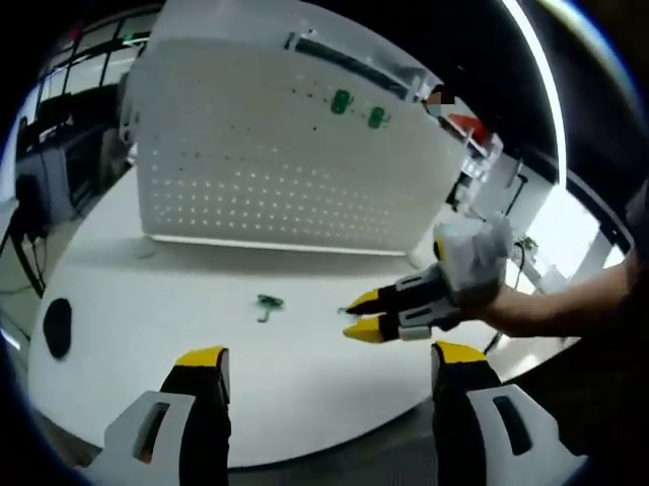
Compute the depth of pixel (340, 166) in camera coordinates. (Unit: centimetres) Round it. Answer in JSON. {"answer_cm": 38}
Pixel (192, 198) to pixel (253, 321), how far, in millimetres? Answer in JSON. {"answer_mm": 235}
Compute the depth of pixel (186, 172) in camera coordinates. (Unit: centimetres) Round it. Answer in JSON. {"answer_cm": 29}
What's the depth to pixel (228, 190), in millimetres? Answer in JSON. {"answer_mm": 338}
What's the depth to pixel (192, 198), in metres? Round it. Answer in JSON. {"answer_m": 0.32}
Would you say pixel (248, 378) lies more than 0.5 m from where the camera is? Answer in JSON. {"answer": false}
